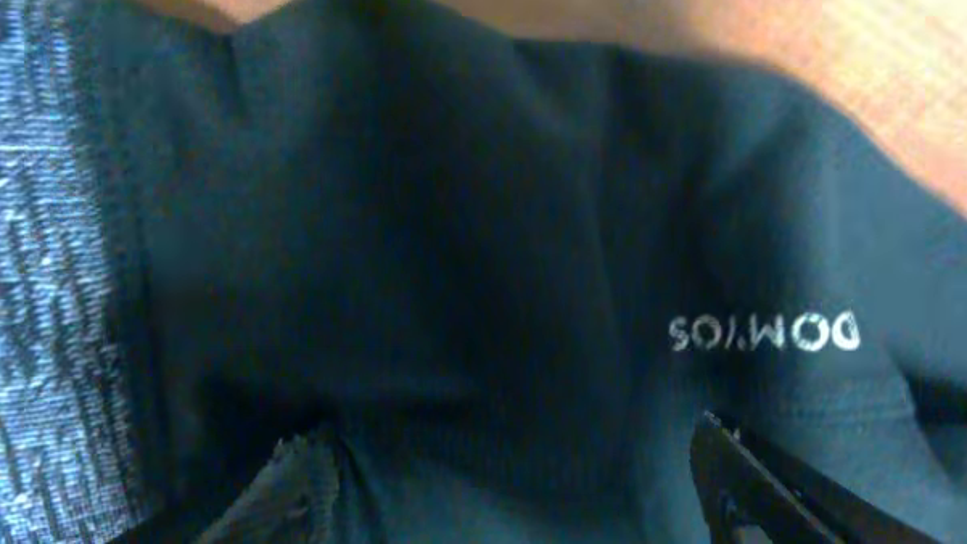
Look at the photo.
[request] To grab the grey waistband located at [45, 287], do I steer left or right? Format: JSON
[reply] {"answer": "left"}
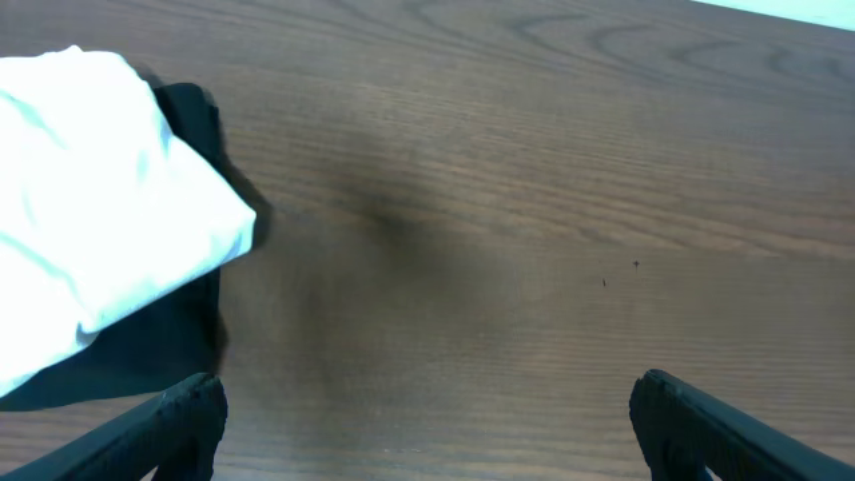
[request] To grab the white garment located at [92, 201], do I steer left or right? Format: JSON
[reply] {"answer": "left"}
